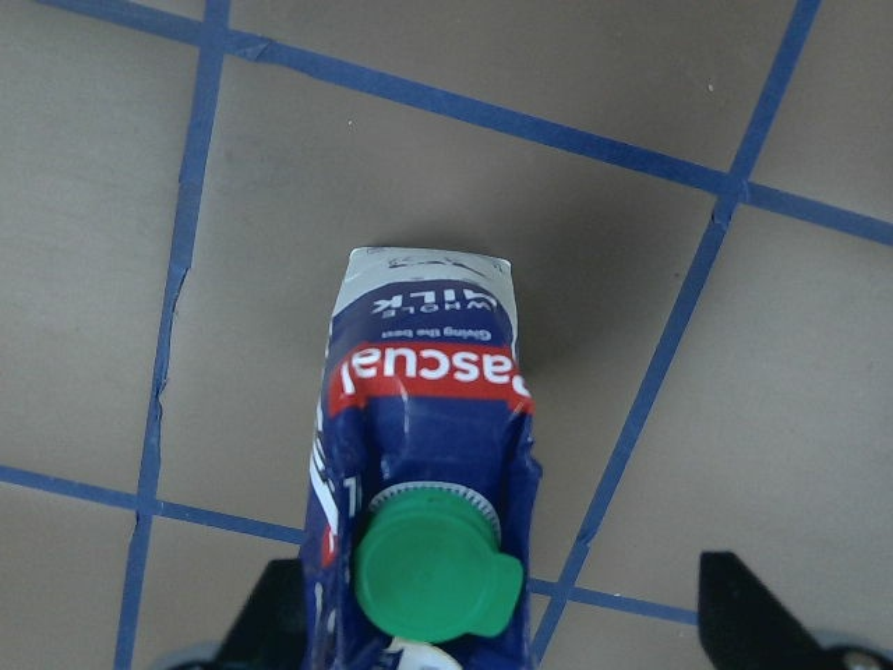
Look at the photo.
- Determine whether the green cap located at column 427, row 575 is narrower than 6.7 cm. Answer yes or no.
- yes
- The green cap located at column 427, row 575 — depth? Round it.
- roughly 13 cm
